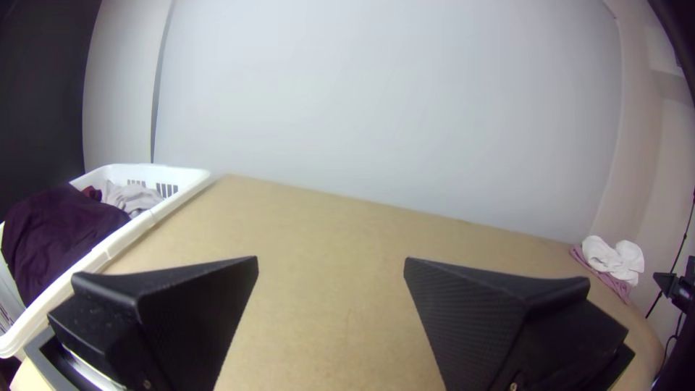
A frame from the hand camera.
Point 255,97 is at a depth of 0.613 m.
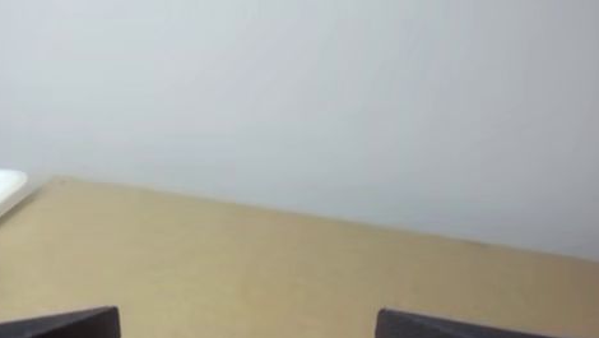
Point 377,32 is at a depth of 0.635 m.
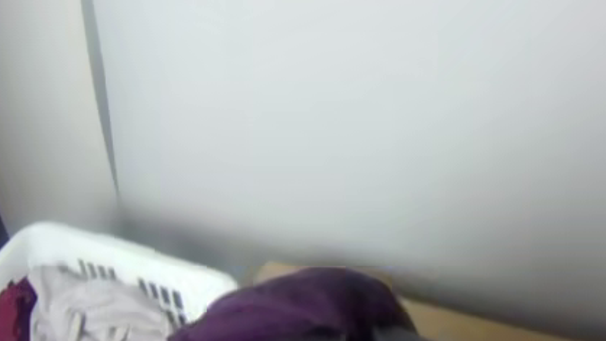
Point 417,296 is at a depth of 0.754 m.
